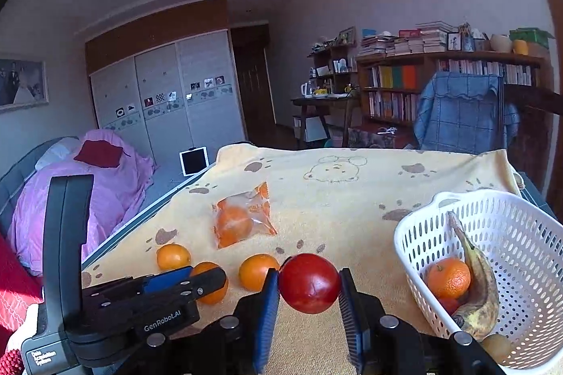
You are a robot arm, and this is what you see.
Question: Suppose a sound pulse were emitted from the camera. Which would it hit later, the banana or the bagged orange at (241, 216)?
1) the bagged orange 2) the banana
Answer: 1

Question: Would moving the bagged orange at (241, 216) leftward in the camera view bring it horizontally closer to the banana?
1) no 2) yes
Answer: 1

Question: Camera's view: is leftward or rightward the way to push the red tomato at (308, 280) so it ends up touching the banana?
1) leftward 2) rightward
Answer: 2

